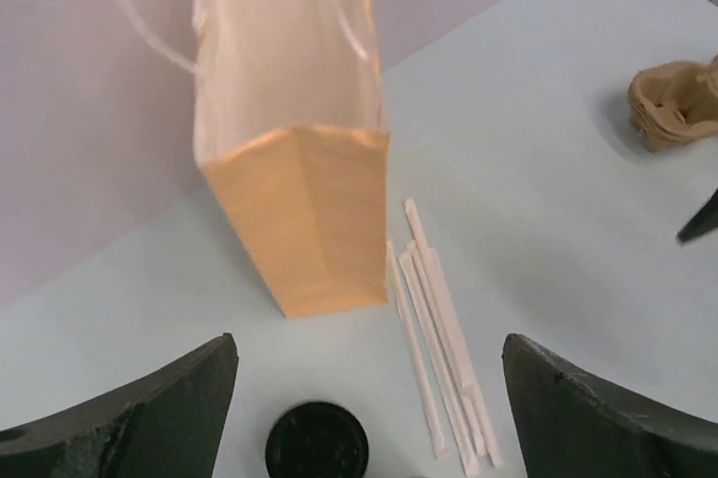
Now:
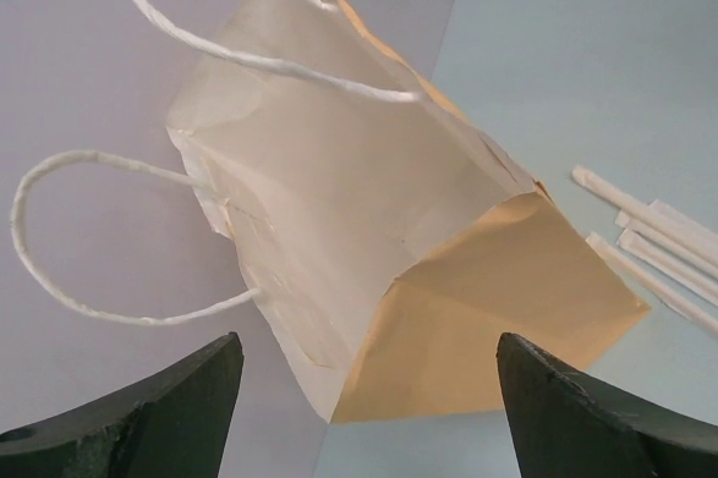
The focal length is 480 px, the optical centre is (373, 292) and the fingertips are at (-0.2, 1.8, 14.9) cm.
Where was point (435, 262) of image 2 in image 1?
[315, 134]
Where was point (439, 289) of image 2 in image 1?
[302, 154]
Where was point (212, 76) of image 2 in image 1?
out of view
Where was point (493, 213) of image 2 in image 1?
[360, 131]
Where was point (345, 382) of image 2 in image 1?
[223, 156]
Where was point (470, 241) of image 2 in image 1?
[339, 138]
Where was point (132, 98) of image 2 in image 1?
out of view
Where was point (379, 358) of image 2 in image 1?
[251, 159]
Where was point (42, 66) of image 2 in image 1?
out of view
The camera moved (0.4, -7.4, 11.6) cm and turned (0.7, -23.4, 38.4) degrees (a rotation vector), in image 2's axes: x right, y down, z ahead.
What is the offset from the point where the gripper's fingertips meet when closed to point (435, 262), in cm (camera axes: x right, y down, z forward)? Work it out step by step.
In image 1: (315, 134)
Lens distortion: small
With the camera's turn undone = (315, 134) rotated by (-0.7, 23.4, -38.4) degrees = (415, 147)
Shift in y = 147 - 262 = -115 px
Pixels from centre = 147 - 292 = -145 px
Depth = (focal length * move down - pixels from centre * move ahead) / shift = (480 * (-7.4) - (-145) * 11.6) / (-115) = (-3552 - (-1682)) / (-115) = -1870 / (-115) = 16.3 cm
Right of the camera = (x - centre x) * depth / focal length = (435 - 373) * 16.3 / 480 = 2.1 cm
Down from the camera = (y - centre y) * depth / focal length = (262 - 292) * 16.3 / 480 = -1.0 cm
Offset = (right, down, depth) - fingertips = (2.1, -1.0, 16.3) - (-0.2, 1.8, 14.9) = (2.3, -2.8, 1.4) cm
Would closing now pinch that exact spot? no
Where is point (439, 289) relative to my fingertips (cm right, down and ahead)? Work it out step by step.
In image 1: (302, 154)
Lens distortion: small
With the camera's turn undone = (302, 154) rotated by (-0.7, 23.4, -38.4) degrees = (418, 171)
Shift in y = 171 - 289 = -118 px
Pixels from centre = 171 - 292 = -121 px
Depth = (focal length * move down - pixels from centre * move ahead) / shift = (480 * (-7.4) - (-121) * 11.6) / (-118) = (-3552 - (-1403.6)) / (-118) = -2148.4 / (-118) = 18.2 cm
Right of the camera = (x - centre x) * depth / focal length = (439 - 373) * 18.2 / 480 = 2.5 cm
Down from the camera = (y - centre y) * depth / focal length = (289 - 292) * 18.2 / 480 = -0.1 cm
Offset = (right, down, depth) - fingertips = (2.5, -0.1, 18.2) - (-0.2, 1.8, 14.9) = (2.7, -1.9, 3.3) cm
Would closing now pinch that exact spot? no
